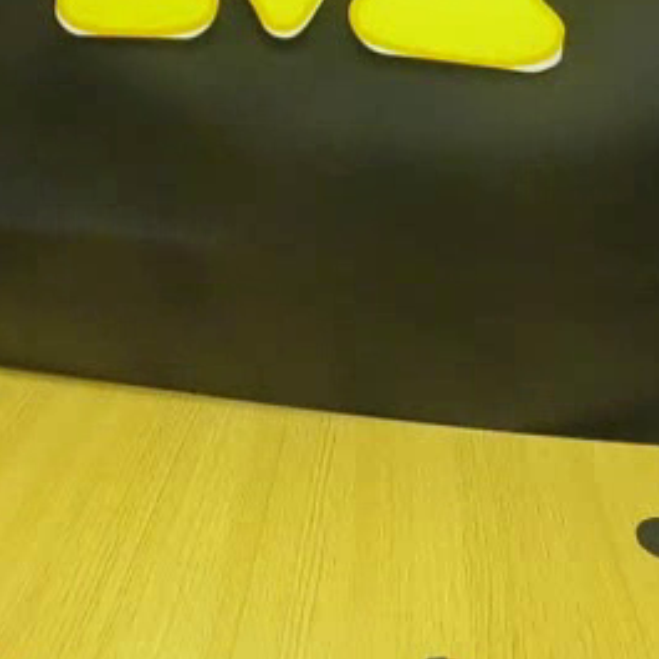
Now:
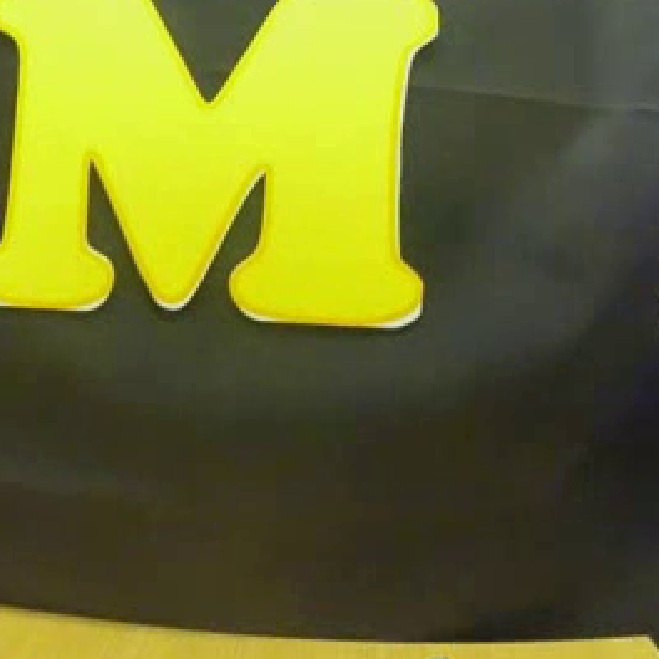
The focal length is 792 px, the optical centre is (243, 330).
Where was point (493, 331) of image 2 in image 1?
[638, 87]
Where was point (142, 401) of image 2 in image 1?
[245, 143]
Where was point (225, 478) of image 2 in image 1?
[333, 236]
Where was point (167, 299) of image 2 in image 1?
[279, 27]
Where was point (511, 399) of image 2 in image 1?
[648, 171]
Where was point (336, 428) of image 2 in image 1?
[460, 186]
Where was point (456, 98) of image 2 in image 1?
out of view
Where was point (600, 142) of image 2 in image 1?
out of view
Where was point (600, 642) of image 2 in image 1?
out of view
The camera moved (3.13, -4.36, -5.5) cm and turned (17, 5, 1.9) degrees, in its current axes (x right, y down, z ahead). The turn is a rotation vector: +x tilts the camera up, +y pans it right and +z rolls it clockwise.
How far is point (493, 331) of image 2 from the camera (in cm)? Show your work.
Match in image 1: (638, 87)
Lens distortion: too large to triangulate
Estimated depth ≈ 59.7 cm
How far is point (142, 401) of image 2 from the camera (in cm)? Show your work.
Match in image 1: (245, 143)
Lens distortion: too large to triangulate
Estimated depth ≈ 61.3 cm
